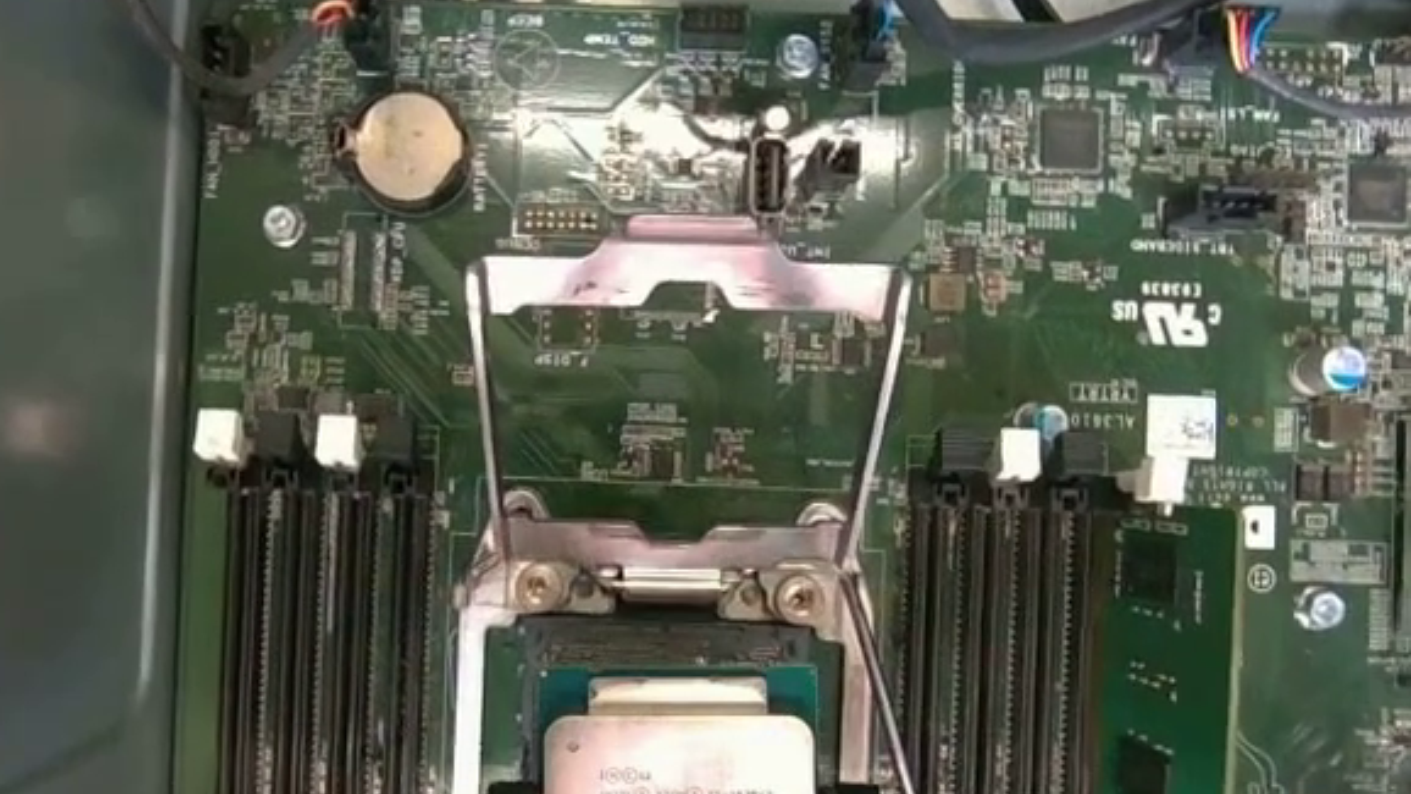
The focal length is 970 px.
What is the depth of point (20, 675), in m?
0.137
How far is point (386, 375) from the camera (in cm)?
18.0
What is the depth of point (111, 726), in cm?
16.1
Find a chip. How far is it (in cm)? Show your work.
Position in the image: (1065, 128)
Endpoints: (1038, 139), (1102, 139)
Size in the image = 1102 − 1038 = 64 px
Real size ≈ 1.2 cm
Depth = focal length × real size / size in the image = 970 × 1.2 / 64 = 18.2 cm
